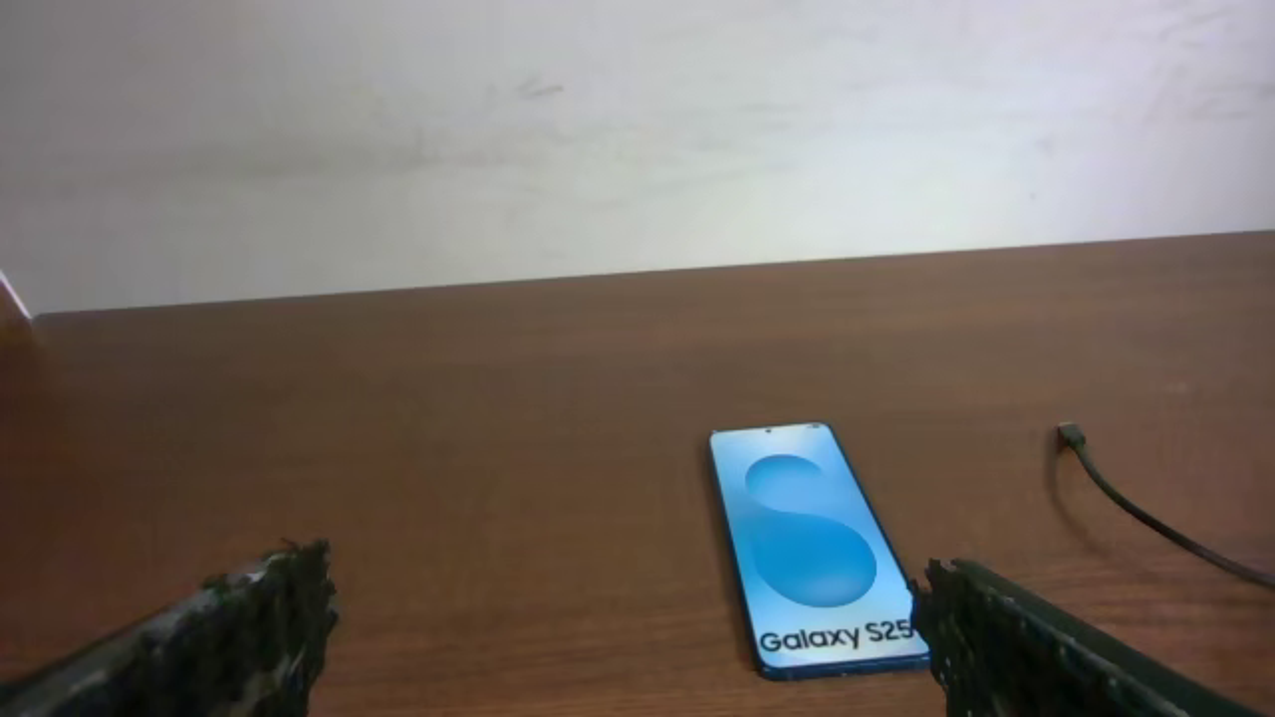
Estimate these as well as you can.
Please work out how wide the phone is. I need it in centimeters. 7.5 cm
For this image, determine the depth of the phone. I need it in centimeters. 30.2 cm
